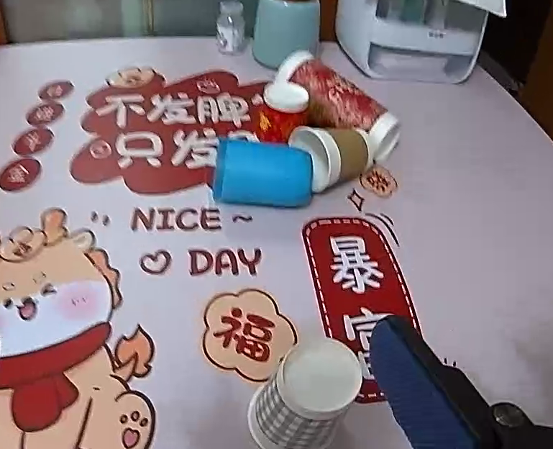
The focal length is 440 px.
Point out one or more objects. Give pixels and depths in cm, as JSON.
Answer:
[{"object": "red patterned cup", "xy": [339, 97], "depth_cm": 54.6}, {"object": "blue cup", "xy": [262, 173], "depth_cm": 44.8}, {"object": "brown-sleeved cup", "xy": [333, 152], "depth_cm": 47.1}, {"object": "small bottle", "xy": [229, 27], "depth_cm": 70.9}, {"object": "small red cup", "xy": [282, 107], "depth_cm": 50.3}, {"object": "white appliance", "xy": [414, 8], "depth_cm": 66.2}]

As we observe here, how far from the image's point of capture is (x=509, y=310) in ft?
1.421

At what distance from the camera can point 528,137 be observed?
694mm

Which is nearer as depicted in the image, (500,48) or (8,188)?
(8,188)

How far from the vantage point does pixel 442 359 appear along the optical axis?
383mm

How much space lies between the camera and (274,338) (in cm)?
37.7

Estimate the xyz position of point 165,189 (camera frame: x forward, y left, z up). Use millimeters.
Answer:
(482, 123, 39)

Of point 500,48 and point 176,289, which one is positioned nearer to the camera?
point 176,289

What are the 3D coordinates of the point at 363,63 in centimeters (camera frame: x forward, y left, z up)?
(72.1, -15.9, 27.0)

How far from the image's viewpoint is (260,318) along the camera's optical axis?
38.8 centimetres

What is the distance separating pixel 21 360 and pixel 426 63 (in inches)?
29.93

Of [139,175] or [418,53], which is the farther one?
[418,53]

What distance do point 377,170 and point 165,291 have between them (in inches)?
12.30

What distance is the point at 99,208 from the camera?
0.448 meters

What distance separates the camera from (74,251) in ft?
1.326

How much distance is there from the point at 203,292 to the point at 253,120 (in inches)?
11.45

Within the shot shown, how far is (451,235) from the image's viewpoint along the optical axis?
49.6 cm

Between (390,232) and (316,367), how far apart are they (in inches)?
9.84
